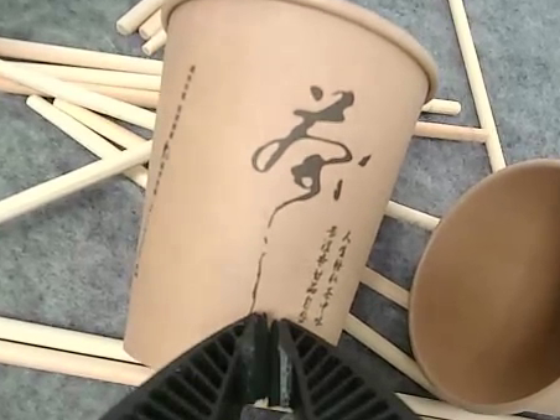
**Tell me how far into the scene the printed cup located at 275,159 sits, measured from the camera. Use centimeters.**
11.8 cm.

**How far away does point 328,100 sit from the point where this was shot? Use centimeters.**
11.7 cm.

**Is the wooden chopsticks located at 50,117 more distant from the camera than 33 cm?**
No.

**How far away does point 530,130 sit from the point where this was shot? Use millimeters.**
237 mm.

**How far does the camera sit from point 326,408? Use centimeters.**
10.1 cm.

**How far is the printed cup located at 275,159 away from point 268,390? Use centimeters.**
5.0 cm.

